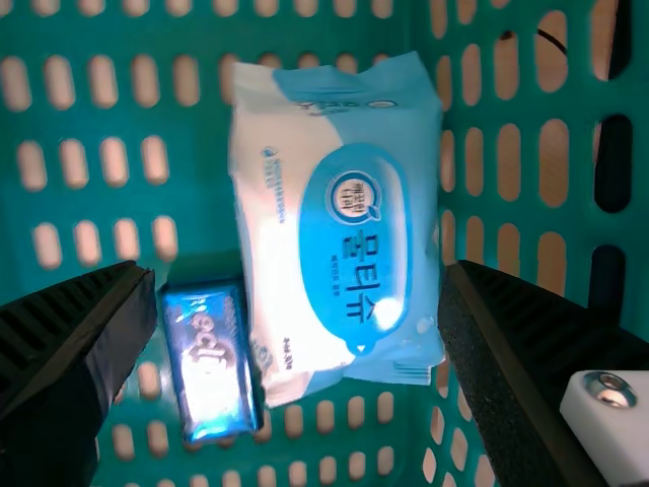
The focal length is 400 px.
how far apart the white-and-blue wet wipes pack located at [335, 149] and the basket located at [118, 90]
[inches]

About 4.1in apart.

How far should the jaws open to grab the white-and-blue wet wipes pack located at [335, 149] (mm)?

Roughly 78mm.

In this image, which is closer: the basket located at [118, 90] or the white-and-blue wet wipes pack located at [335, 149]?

The white-and-blue wet wipes pack, it seems.

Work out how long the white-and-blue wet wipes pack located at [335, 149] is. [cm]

My estimate is 13.7cm.

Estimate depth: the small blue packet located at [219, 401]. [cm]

I'd say 18.7cm.

